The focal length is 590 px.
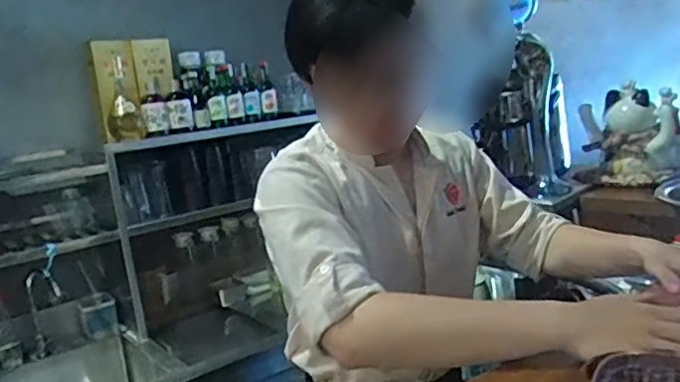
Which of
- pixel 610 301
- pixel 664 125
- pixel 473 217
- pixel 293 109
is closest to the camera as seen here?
pixel 610 301

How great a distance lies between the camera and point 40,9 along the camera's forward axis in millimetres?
1826

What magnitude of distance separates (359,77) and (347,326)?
344 mm

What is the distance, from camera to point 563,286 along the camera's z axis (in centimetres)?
110.1

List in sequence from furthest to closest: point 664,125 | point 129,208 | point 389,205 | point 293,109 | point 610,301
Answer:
point 293,109 > point 129,208 > point 664,125 > point 389,205 > point 610,301

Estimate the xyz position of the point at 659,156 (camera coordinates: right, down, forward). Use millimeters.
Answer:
(792, -85, 1464)

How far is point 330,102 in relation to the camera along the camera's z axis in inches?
33.39

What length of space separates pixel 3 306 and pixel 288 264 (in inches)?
52.88

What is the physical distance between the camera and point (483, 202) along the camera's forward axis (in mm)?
1006

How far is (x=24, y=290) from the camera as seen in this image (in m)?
1.76

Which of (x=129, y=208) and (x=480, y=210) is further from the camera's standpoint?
(x=129, y=208)

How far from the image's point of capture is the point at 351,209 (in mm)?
854

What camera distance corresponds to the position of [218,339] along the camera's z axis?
6.663ft

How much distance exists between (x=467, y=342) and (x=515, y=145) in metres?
1.02

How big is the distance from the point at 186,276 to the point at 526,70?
1.30 m

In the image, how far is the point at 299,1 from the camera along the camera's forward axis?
0.85m

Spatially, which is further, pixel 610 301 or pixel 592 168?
pixel 592 168

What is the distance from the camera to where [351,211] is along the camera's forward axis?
85.4 centimetres

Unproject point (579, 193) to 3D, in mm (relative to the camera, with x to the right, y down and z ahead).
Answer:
(604, 6, 1494)

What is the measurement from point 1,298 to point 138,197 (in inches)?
19.15

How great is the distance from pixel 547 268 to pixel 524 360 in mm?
372

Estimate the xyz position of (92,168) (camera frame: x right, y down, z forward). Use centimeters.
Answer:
(-78.1, -7.1, 186.8)
